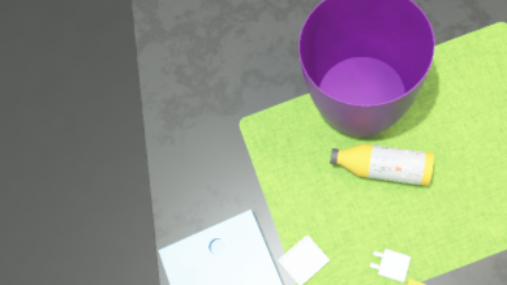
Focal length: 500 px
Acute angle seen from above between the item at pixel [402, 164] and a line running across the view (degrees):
11
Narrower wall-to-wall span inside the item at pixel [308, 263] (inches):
2
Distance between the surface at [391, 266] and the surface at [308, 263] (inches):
6
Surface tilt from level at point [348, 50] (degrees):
76
